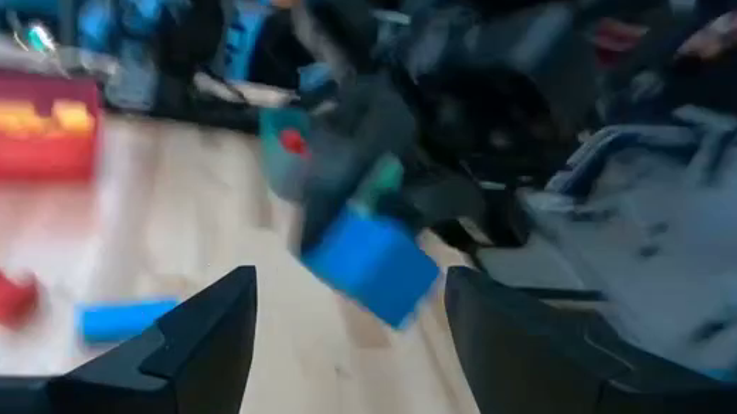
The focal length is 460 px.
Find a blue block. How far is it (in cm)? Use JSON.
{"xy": [367, 260], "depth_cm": 17.1}
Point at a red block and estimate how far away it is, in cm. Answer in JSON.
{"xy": [6, 301], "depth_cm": 32.4}
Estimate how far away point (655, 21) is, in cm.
21.5
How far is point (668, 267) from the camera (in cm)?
244.9
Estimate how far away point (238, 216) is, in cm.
51.2
